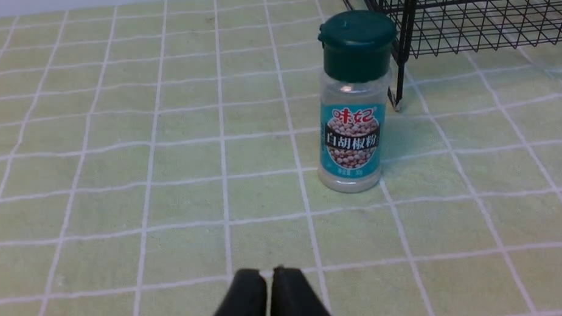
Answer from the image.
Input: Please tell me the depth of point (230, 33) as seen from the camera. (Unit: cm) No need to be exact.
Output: 49 cm
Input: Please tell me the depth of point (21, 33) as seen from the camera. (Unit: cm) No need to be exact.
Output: 51 cm
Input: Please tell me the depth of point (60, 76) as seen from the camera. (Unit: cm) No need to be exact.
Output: 45 cm
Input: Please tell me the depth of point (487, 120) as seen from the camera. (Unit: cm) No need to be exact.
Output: 38 cm
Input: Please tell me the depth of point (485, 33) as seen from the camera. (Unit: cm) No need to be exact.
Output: 47 cm
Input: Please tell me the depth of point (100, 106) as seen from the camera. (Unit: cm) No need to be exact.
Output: 41 cm
